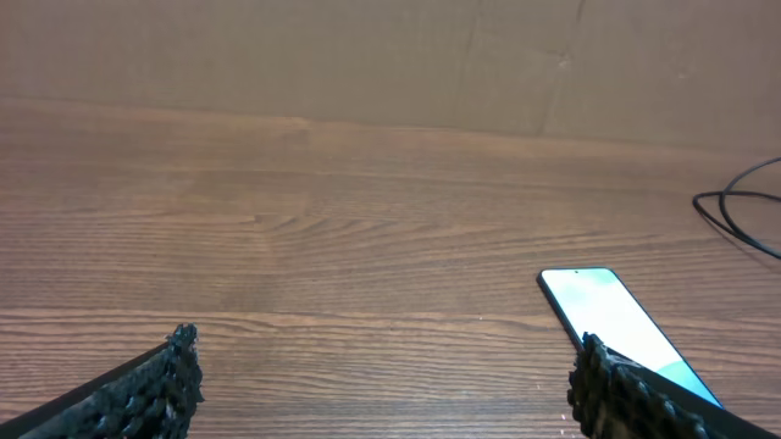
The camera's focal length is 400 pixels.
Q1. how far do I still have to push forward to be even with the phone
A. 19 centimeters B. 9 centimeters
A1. A

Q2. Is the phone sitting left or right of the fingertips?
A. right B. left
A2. A

